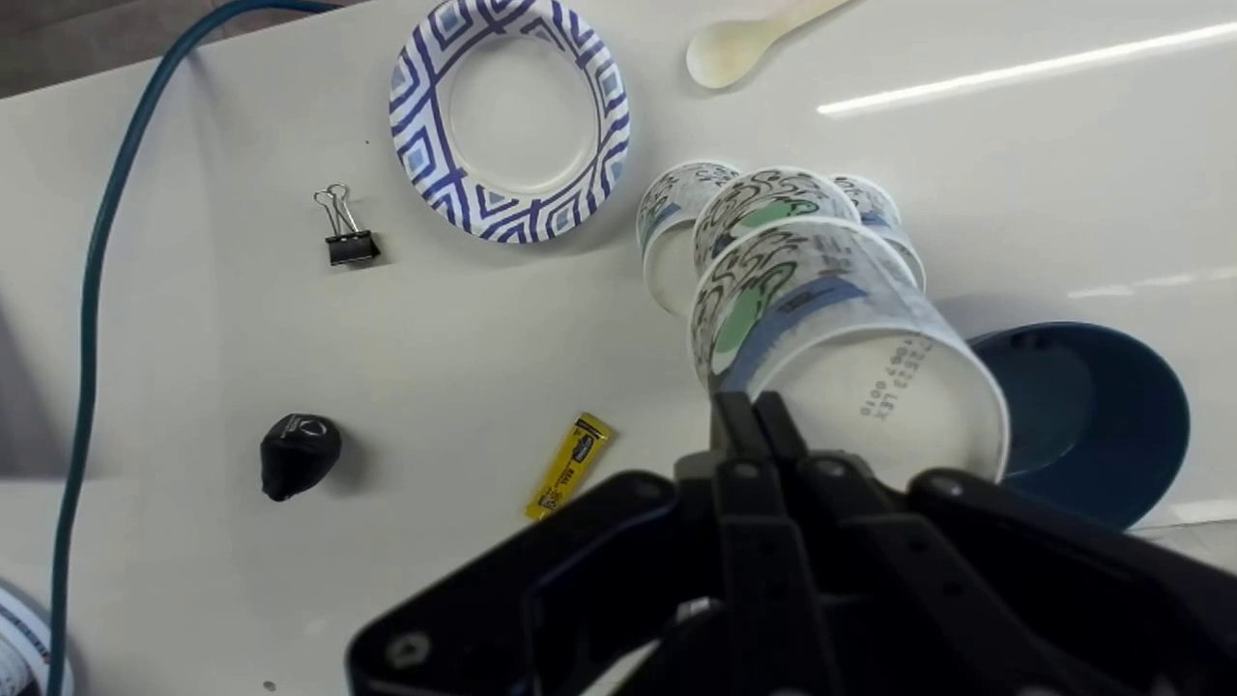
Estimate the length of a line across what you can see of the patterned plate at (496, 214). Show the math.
Physical span ~ 14.9 cm
Opposite edges: (390, 121), (628, 121)
Span in the image = 628 - 390 = 238 px
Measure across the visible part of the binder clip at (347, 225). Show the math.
Physical span ~ 5.6 cm
Opposite edges: (337, 184), (356, 261)
Span in the image = sqrt((356 - 337)**2 + (261 - 184)**2) = 79 px
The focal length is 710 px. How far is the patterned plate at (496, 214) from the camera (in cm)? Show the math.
Depth = focal length * physical span / span in the image = 710 * 14.9 / 238 = 44.4 cm
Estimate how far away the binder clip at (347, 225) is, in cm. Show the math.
Depth = focal length * physical span / span in the image = 710 * 5.6 / 79 = 50.3 cm
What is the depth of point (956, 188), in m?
0.462
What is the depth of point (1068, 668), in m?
0.074
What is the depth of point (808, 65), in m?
0.442
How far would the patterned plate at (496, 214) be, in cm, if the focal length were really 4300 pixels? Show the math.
Depth = focal length * physical span / span in the image = 4300 * 14.9 / 238 = 269.2 cm
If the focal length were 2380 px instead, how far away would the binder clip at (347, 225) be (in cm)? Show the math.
Depth = focal length * physical span / span in the image = 2380 * 5.6 / 79 = 168.7 cm
